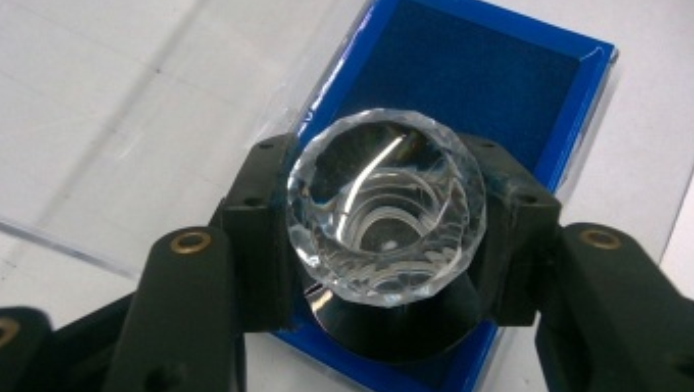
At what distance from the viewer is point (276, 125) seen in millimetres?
166

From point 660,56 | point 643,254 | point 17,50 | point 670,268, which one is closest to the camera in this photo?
point 643,254

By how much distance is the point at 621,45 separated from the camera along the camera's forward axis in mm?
163

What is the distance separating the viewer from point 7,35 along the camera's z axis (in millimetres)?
192

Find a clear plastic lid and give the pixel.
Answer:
(101,117)

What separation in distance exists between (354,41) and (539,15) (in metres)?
0.075

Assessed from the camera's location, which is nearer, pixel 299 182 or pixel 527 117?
pixel 299 182

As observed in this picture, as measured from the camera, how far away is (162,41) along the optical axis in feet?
0.600

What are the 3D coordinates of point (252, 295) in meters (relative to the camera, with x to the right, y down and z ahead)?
(-0.018, 0.019, 0.086)

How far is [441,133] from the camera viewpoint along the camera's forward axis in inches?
3.84

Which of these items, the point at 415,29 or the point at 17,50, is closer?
the point at 415,29

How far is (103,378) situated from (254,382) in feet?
0.260

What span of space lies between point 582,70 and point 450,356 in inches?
4.00

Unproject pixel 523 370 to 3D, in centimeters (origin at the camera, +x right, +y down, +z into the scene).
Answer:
(5.3, 5.3, 13.2)

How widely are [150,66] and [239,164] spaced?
0.198ft

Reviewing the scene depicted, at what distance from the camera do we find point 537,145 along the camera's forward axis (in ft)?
0.454

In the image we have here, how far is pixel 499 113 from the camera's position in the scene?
0.469 ft

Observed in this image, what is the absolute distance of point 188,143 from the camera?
16.7 cm
